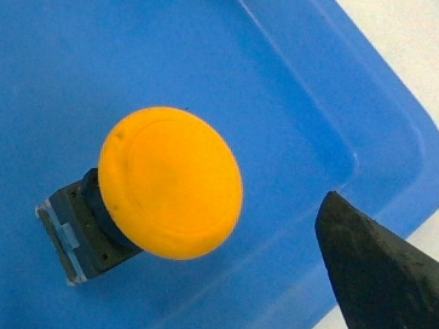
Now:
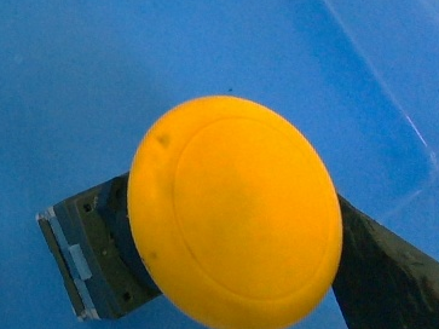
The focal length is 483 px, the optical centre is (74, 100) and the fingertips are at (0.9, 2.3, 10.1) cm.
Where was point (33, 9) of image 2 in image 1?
[25, 48]
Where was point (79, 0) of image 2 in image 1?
[61, 40]
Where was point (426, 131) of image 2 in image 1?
[348, 133]
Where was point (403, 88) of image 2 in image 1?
[328, 99]
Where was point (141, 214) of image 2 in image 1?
[106, 181]
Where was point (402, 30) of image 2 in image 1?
[323, 52]
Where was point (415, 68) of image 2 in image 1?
[335, 82]
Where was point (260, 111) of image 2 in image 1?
[185, 116]
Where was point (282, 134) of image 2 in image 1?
[200, 130]
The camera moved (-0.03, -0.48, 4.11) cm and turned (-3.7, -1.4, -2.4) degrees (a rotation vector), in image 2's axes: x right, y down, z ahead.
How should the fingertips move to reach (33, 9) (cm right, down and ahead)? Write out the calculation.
In image 1: (25, 48)
Lens distortion: small
With the camera's turn undone = (25, 48) rotated by (3.7, 1.4, 2.4) degrees = (39, 15)
Shift in x = 39 - 33 = 6 px, too small to triangulate
Depth ≈ 16.6 cm
Right of the camera = (x - centre x) * depth / focal length = (33 - 74) * 16.6 / 483 = -1.4 cm
Down from the camera = (y - centre y) * depth / focal length = (9 - 100) * 16.6 / 483 = -3.1 cm
From the fingertips = (right, down, depth) - fingertips = (-1.4, -3.1, 16.6) - (0.9, 2.3, 10.1) = (-2.3, -5.4, 6.5) cm
Between the fingers? no
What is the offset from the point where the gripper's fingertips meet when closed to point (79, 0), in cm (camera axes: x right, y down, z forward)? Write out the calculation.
In image 1: (61, 40)
Lens distortion: small
With the camera's turn undone = (61, 40) rotated by (3.7, 1.4, 2.4) degrees = (76, 8)
Shift in y = 8 - 0 = 8 px, too small to triangulate
Depth ≈ 17.3 cm
Right of the camera = (x - centre x) * depth / focal length = (79 - 74) * 17.3 / 483 = 0.2 cm
Down from the camera = (y - centre y) * depth / focal length = (0 - 100) * 17.3 / 483 = -3.6 cm
From the fingertips = (right, down, depth) - fingertips = (0.2, -3.6, 17.3) - (0.9, 2.3, 10.1) = (-0.7, -5.9, 7.2) cm
Between the fingers? no
